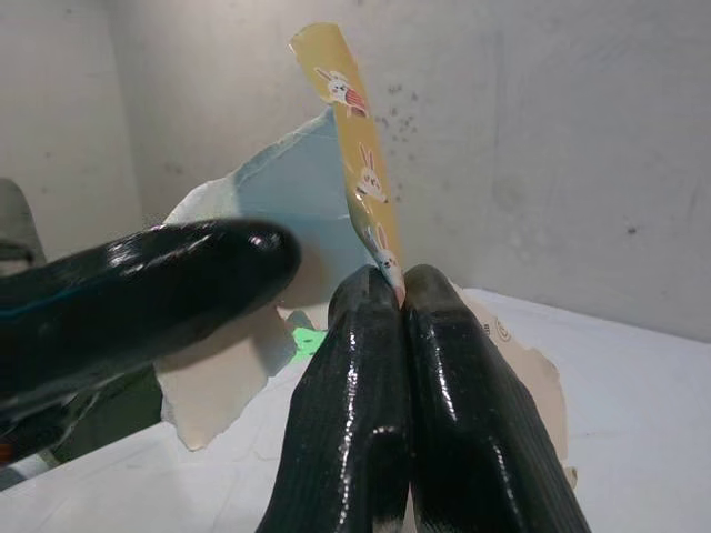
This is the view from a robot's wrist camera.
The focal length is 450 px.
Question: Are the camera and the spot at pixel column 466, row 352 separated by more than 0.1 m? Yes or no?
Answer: no

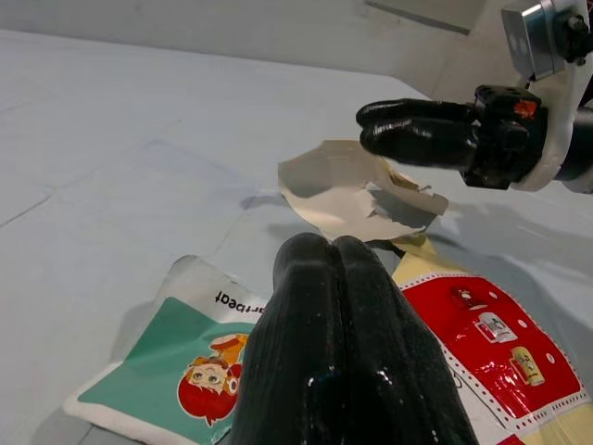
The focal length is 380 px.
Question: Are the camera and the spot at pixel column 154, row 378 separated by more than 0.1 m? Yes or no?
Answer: yes

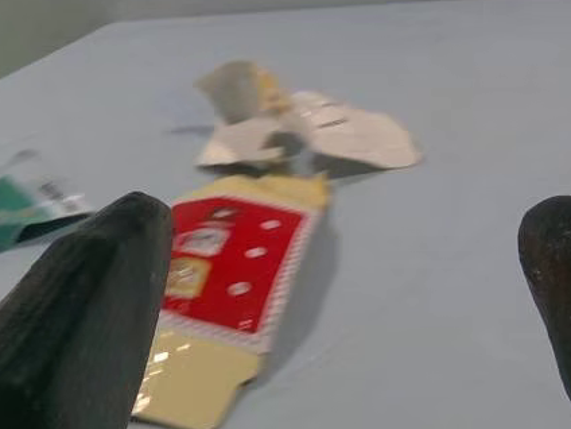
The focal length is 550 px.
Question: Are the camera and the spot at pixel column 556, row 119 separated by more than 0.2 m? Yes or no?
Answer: yes

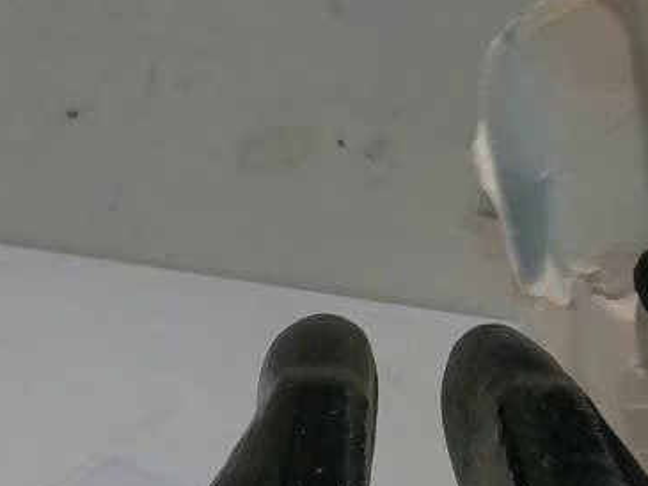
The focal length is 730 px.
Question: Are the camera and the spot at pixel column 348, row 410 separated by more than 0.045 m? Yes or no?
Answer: yes

